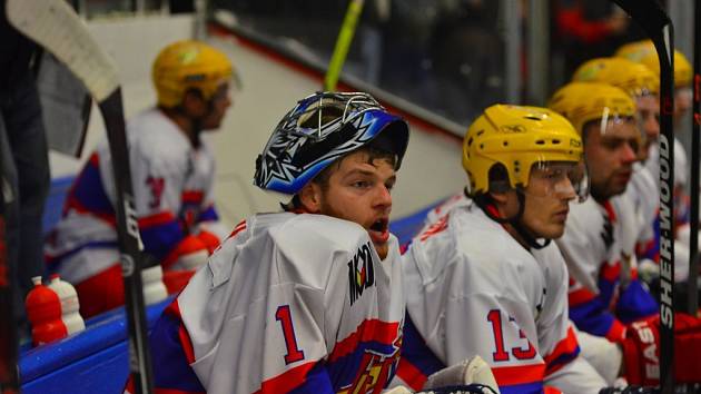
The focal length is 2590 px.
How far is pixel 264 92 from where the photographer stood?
39.8ft

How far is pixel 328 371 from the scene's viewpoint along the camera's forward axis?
470cm

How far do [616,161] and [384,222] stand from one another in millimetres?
2818

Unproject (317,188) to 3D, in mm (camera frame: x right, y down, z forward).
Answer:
(-61, -16, 4809)

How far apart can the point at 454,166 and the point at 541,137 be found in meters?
5.65

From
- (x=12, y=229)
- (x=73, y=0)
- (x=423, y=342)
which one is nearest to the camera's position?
(x=423, y=342)

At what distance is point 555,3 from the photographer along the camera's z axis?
49.3 feet

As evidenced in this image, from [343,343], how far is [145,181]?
163 inches

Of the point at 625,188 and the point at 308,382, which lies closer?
the point at 308,382

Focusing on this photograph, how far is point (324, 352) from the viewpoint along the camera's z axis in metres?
4.51

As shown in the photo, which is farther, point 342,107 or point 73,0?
point 73,0

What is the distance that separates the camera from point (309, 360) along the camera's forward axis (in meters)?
4.43

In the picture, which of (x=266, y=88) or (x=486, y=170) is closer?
(x=486, y=170)

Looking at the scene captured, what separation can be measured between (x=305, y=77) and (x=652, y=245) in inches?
121

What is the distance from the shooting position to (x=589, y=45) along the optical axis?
50.4 ft

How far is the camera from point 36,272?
7602 millimetres

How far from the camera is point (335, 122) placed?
15.6 feet

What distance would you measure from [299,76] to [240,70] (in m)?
0.50

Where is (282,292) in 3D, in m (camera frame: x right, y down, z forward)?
(-0.12, 0.16, 4.45)

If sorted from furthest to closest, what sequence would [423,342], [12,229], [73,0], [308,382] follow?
[73,0], [12,229], [423,342], [308,382]

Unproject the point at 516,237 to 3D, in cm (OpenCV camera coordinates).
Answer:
(40, 10, 618)

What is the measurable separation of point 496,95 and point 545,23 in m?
0.91

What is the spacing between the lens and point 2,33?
716 centimetres
